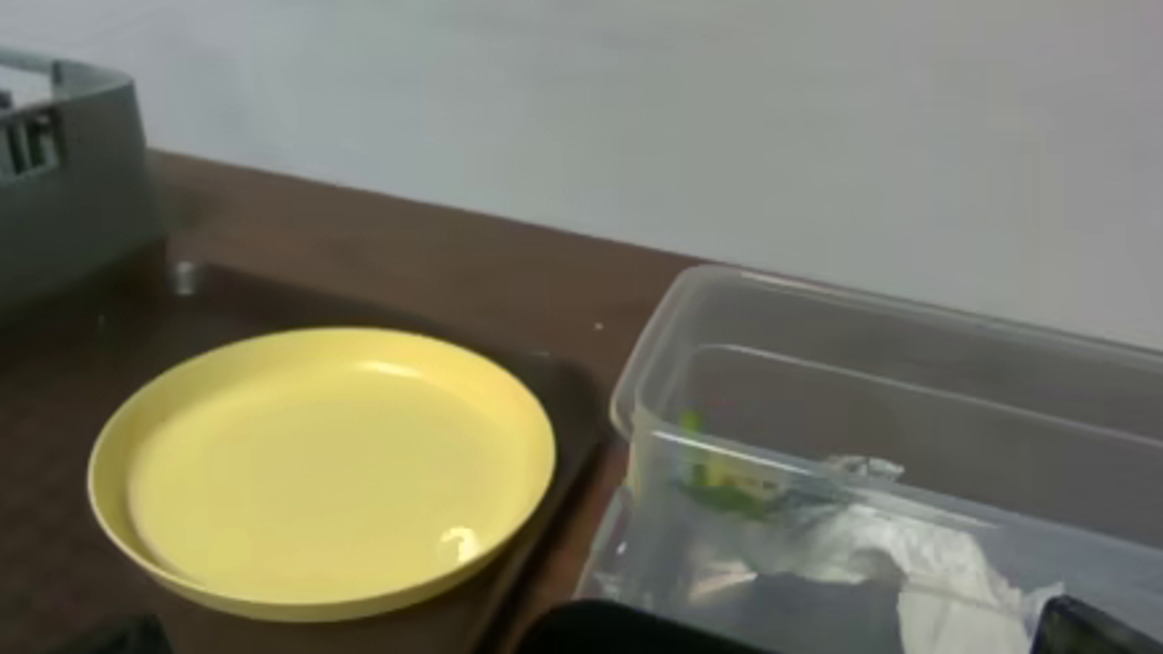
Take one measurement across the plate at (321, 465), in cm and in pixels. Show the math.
Physical size ~ 18.3 cm
Edges: (89, 475), (550, 475)
Size in pixels = 550 - 89 = 461 px
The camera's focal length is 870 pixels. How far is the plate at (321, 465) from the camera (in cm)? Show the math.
Depth = focal length * physical size / size in pixels = 870 * 18.3 / 461 = 34.5 cm
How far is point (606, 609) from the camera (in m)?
0.27
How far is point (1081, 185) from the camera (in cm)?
52.6
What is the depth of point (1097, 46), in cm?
49.0
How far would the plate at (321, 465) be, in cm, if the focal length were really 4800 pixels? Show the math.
Depth = focal length * physical size / size in pixels = 4800 * 18.3 / 461 = 190.5 cm
